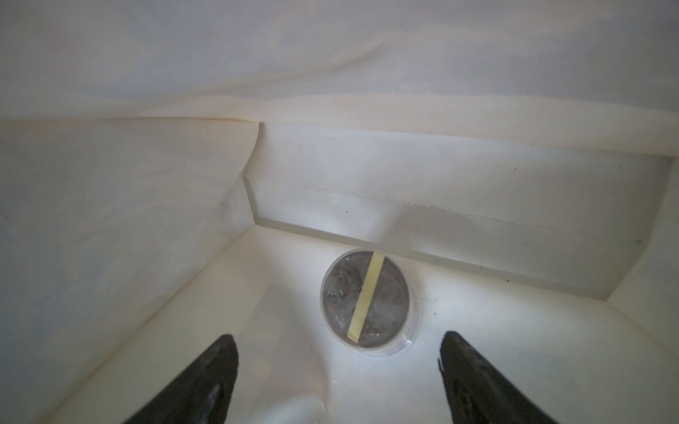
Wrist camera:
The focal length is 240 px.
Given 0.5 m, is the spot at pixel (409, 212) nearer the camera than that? Yes
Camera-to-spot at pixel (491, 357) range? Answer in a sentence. The depth of the spot at pixel (491, 357) is 0.187 m.
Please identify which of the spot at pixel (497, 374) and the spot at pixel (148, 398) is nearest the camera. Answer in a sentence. Depth-wise, of the spot at pixel (497, 374) and the spot at pixel (148, 398), the nearer is the spot at pixel (497, 374).
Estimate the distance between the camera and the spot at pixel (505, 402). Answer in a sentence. The estimated depth of the spot at pixel (505, 402) from the camera is 0.061 m.
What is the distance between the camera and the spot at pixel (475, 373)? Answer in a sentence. Relative to the camera, the spot at pixel (475, 373) sits at a depth of 0.072 m.
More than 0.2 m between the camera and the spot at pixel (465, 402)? No
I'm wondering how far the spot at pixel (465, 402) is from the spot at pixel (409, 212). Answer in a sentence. The vector from the spot at pixel (409, 212) to the spot at pixel (465, 402) has a length of 0.156 m.
